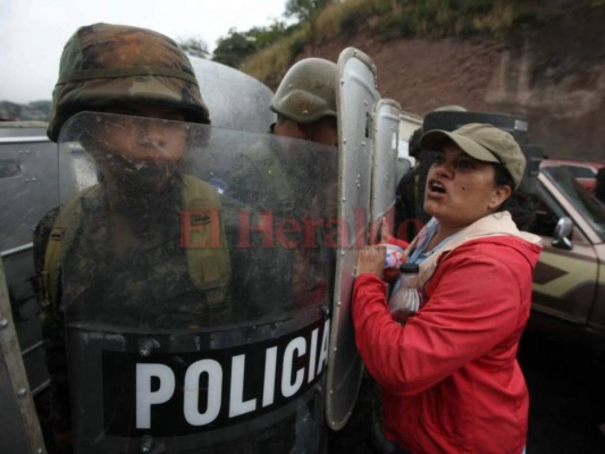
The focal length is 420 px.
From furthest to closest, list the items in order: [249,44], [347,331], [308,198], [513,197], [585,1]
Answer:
[249,44]
[585,1]
[513,197]
[347,331]
[308,198]

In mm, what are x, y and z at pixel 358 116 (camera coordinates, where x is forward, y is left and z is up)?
(1380, -183, 359)

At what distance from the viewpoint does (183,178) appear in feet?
3.31

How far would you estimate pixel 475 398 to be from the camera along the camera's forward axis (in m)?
1.25

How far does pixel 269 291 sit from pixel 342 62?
0.70 meters

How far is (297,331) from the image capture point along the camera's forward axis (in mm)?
1202

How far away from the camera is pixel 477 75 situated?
47.7 feet

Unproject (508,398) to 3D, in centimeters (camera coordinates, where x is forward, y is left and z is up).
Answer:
(130, -63, -53)

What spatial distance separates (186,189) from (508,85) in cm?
1562

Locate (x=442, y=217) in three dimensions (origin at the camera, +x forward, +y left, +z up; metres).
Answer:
(1.44, -0.48, 0.03)

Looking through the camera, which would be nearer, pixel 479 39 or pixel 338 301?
pixel 338 301

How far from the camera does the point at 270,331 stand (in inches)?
44.6

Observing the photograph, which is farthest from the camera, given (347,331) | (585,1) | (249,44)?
(249,44)

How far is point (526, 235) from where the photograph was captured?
135 cm

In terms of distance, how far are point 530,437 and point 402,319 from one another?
2.23m

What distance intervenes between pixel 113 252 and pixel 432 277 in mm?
944

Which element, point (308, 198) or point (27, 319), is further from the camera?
point (27, 319)

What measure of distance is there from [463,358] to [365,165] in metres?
0.73

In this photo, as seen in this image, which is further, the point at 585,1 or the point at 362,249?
the point at 585,1

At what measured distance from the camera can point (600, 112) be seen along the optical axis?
12.5 m

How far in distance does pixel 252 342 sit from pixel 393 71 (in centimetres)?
1711

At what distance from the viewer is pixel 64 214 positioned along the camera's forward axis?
0.96 meters

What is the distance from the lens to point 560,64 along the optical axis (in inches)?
532
